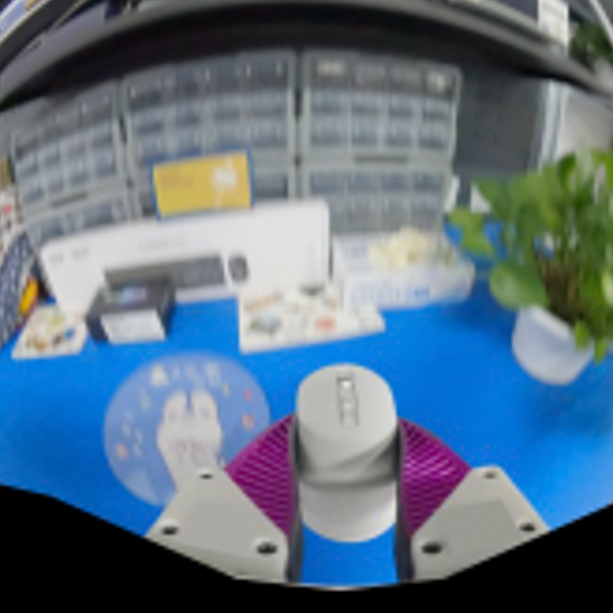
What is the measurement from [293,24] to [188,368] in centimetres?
58.2

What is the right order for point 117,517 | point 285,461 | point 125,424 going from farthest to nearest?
1. point 125,424
2. point 117,517
3. point 285,461

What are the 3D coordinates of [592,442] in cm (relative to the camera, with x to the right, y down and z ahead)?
(35.0, 18.0, 25.8)

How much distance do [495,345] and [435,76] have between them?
1.474 feet

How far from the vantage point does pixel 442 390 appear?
368mm

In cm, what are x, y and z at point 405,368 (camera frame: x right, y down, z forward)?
(12.6, 8.0, 40.3)

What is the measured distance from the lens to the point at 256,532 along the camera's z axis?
0.233ft

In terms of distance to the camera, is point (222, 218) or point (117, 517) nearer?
point (117, 517)

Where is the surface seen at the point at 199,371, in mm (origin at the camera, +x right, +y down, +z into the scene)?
(-140, 85, 405)

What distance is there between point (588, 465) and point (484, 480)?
0.340 meters

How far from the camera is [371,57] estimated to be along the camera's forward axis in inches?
15.23

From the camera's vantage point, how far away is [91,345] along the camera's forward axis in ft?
1.458

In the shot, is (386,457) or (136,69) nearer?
(386,457)

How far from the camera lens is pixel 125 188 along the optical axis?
463 mm

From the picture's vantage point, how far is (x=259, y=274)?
0.525m

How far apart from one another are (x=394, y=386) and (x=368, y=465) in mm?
269

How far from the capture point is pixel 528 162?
673mm

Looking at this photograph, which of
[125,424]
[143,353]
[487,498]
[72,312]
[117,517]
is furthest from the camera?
[72,312]

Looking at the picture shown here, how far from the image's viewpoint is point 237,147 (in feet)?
1.517

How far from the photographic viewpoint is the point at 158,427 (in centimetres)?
33.3

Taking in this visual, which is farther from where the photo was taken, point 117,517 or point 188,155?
point 188,155

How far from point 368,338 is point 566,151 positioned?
0.822 m

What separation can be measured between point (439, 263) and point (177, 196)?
41.1 centimetres
